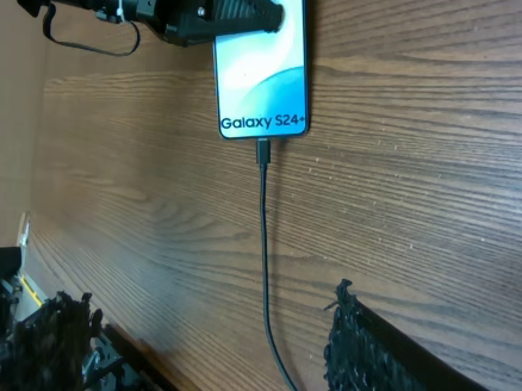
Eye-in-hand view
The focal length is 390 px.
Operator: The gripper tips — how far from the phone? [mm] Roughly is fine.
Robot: Straight-line range from the fingertips to the phone: 263 millimeters.
